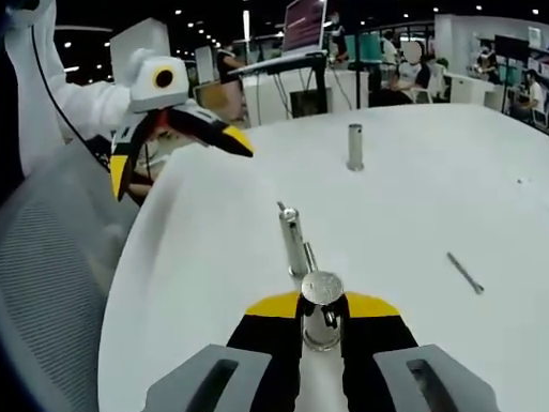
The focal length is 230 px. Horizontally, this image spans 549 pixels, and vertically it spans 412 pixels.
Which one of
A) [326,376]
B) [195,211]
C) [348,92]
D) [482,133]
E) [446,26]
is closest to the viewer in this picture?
[326,376]

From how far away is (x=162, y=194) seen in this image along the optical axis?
13.99 inches

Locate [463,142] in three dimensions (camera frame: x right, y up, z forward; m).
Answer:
(0.384, 0.128, 0.330)

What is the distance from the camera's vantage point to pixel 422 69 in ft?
5.506

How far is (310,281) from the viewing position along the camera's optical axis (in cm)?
10.4

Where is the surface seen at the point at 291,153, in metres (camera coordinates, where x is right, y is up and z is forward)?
(0.029, 0.092, 0.389)

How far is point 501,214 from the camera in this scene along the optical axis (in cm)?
16.7

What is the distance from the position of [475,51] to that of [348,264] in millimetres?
6264

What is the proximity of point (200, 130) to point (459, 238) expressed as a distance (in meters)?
0.319

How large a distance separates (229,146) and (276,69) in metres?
0.510

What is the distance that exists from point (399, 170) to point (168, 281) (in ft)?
1.065

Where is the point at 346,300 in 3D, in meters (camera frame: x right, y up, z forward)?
(0.032, -0.044, 0.095)

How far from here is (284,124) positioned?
54.4 centimetres

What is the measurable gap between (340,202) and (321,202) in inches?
0.89

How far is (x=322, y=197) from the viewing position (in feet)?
0.880

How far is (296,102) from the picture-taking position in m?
2.259

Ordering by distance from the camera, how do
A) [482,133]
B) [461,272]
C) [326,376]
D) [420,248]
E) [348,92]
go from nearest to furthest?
[326,376] → [461,272] → [420,248] → [482,133] → [348,92]

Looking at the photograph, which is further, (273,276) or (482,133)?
(482,133)

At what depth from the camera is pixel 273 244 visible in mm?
220

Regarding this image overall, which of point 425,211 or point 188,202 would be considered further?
point 188,202

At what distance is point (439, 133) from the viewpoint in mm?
380

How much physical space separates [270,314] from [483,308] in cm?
16.5

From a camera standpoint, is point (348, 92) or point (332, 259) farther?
point (348, 92)
